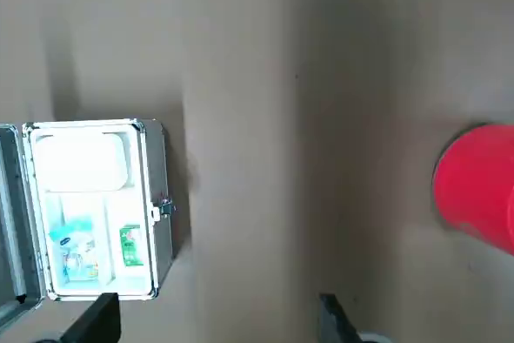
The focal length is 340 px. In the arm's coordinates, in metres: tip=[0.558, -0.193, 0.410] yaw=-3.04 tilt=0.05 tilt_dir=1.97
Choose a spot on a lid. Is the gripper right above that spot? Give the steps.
Lid: at (0, 288)
Spot straight below the gripper: (234, 177)
Error right in the picture ≈ -0.307 m
Error up in the picture ≈ -0.124 m
Picture right, in the arm's axes = (cos(yaw), sin(yaw)) = (cos(-3.04), sin(-3.04)) = (-0.995, -0.101)
Picture up, in the arm's axes = (-sin(yaw), cos(yaw)) = (0.101, -0.995)
Move = error right × picture right + error up × picture up = -0.307 × (-0.995, -0.101) + (-0.124) × (0.101, -0.995) = (0.293, 0.154) m
Goal = tip + move = (0.558, -0.193) + (0.293, 0.154) = (0.851, -0.039) m
Distance to move = √(0.293² + 0.154²) = 0.331 m
Lined up (within 0.02 m)? 0.331 ≥ 0.02, so no
